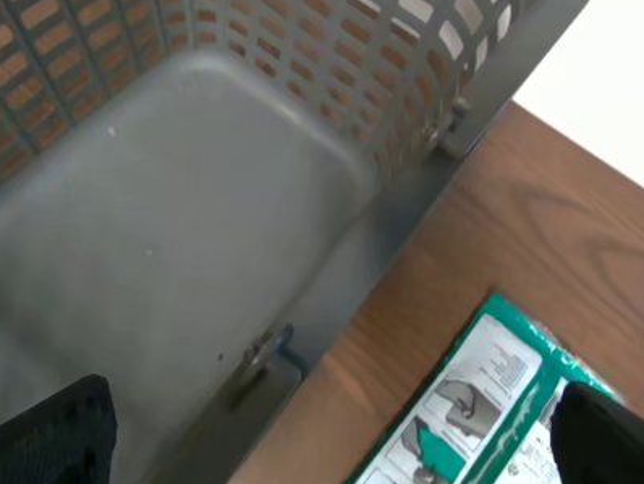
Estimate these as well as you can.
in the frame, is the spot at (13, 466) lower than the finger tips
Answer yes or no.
yes
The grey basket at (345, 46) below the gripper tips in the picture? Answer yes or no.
no
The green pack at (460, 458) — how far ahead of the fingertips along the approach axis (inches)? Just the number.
8.1
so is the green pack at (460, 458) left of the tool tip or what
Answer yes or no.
no
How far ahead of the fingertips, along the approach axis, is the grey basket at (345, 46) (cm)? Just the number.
33.4
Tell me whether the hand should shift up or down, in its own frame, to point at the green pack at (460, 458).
down
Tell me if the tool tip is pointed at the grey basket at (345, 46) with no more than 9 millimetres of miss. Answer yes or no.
no
